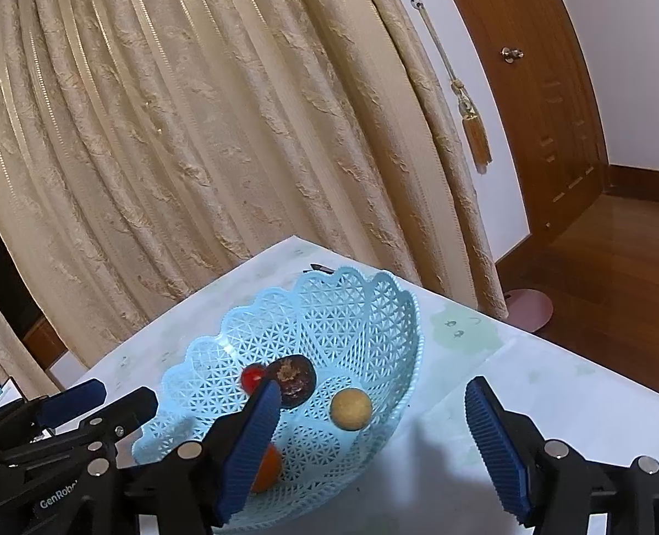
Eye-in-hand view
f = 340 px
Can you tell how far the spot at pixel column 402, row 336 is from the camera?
About 19.9 centimeters.

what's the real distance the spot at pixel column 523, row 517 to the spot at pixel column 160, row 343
Roughly 54.0 centimeters.

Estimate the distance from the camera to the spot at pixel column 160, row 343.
Approximately 48.5 centimeters.

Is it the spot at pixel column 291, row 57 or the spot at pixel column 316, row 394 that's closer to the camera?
The spot at pixel column 316, row 394 is closest.

